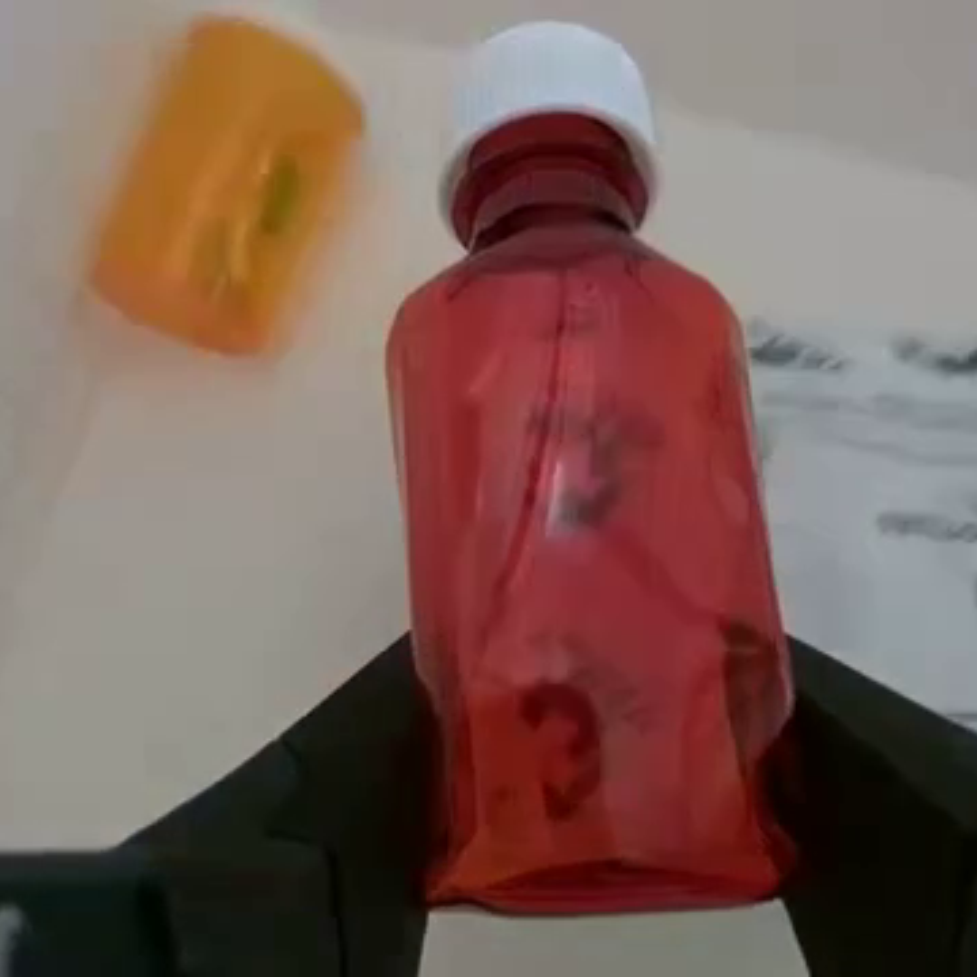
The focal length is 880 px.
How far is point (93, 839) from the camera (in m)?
0.18
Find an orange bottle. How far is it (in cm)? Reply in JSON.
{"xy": [234, 175], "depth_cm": 20.2}
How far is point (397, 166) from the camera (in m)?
0.22
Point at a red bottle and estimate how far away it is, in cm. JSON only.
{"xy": [595, 614], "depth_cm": 7.2}
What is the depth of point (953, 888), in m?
0.06
